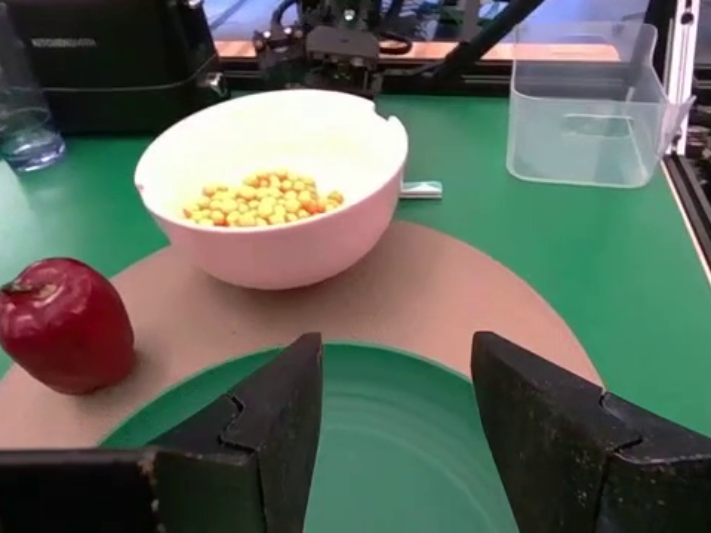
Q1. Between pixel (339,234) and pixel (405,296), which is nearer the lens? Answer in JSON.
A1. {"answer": "pixel (339,234)"}

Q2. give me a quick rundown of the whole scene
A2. A black two-finger gripper is open over a green plate on a round beige mat, on a green tabletop. A pale pink bowl with small yellow pieces in it sits at the back of the mat, with a red apple to the left. Behind are a black appliance, a clear glass, a clear plastic container and some robot hardware.

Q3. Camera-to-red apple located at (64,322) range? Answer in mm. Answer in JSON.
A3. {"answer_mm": 254}

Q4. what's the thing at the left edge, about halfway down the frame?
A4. A red apple

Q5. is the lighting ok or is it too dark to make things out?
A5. It's bright enough to make out the main objects clearly.

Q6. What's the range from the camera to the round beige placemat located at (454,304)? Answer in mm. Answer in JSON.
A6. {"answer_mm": 340}

